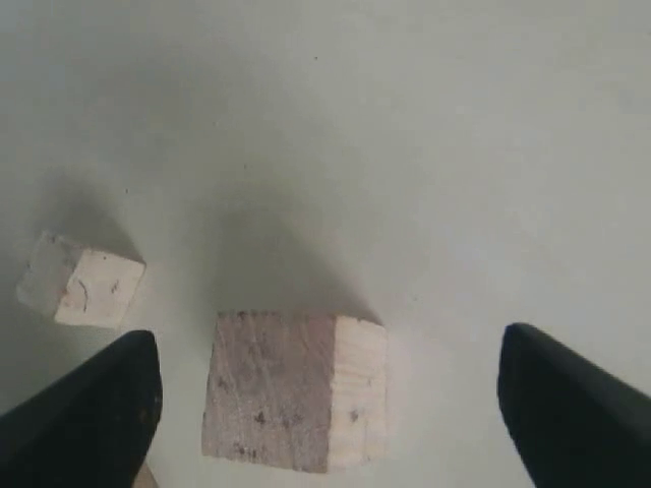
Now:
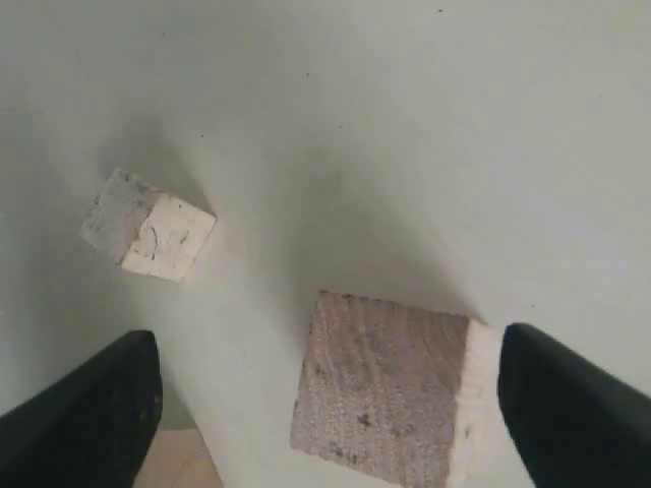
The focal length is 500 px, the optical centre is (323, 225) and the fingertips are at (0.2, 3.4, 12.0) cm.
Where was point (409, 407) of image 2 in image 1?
[295, 400]
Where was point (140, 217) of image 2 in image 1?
[67, 273]
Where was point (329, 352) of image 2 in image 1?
[228, 365]
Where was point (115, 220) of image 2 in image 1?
[45, 279]
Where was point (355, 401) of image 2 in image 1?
[251, 403]
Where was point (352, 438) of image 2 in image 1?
[251, 436]
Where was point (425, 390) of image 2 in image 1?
[306, 383]
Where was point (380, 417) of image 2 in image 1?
[273, 413]
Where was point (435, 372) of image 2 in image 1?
[313, 366]
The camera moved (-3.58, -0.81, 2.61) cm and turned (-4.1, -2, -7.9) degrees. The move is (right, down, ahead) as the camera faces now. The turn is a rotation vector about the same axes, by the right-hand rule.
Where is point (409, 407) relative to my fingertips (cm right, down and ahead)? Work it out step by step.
Same point in image 1: (295, 400)
Lens distortion: small
Corrected for the turn = (295, 400) rotated by (4.1, 2, 7.9) degrees = (292, 356)
Shift in x = 292 - 409 = -117 px
Pixels from centre = 292 - 323 = -31 px
Depth = (focal length · move right - pixels from centre · move ahead) / shift = (500 · (-3.58) - (-31) · 2.61) / (-117) = (-1790 - (-80.91)) / (-117) = -1709.09 / (-117) = 14.6 cm
Right of the camera = (x - centre x) · depth / focal length = (409 - 323) · 14.6 / 500 = 2.5 cm
Down from the camera = (y - centre y) · depth / focal length = (407 - 225) · 14.6 / 500 = 5.3 cm
From the fingertips = (right, down, depth) - fingertips = (2.5, 5.3, 14.6) - (0.2, 3.4, 12.0) = (2.3, 1.9, 2.6) cm
Between the fingers? no
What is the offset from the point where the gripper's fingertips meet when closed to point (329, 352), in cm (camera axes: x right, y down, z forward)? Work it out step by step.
Same point in image 1: (228, 365)
Lens distortion: small
Corrected for the turn = (228, 365) rotated by (4.1, 2, 7.9) degrees = (232, 314)
Shift in x = 232 - 329 = -97 px
Pixels from centre = 232 - 323 = -91 px
Depth = (focal length · move right - pixels from centre · move ahead) / shift = (500 · (-3.58) - (-91) · 2.61) / (-97) = (-1790 - (-237.51)) / (-97) = -1552.49 / (-97) = 16.0 cm
Right of the camera = (x - centre x) · depth / focal length = (329 - 323) · 16.0 / 500 = 0.2 cm
Down from the camera = (y - centre y) · depth / focal length = (352 - 225) · 16.0 / 500 = 4.1 cm
From the fingertips = (right, down, depth) - fingertips = (0.2, 4.1, 16.0) - (0.2, 3.4, 12.0) = (0.0, 0.7, 4.0) cm
Between the fingers? no
